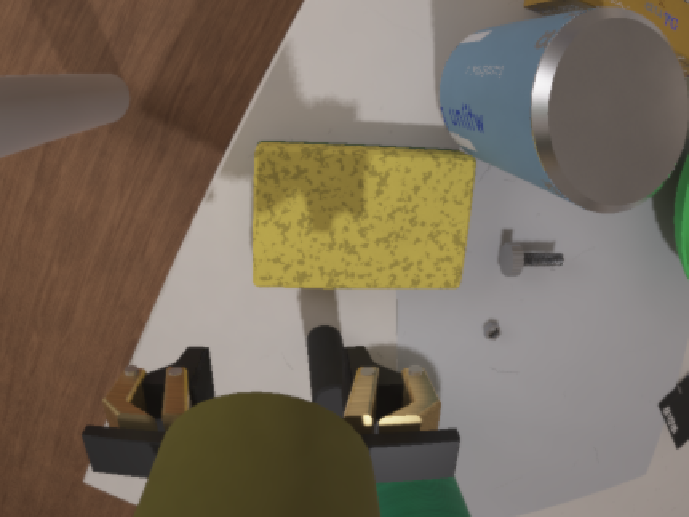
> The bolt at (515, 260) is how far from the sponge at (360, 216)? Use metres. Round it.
~0.09 m
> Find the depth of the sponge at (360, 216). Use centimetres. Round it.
It's roughly 24 cm from the lens.
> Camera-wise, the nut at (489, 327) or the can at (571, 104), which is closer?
The closer one is the can.
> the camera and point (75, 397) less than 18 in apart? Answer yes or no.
no
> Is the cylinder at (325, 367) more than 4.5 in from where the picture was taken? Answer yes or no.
yes
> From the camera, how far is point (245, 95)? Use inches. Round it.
The camera is 33 in from point (245, 95).
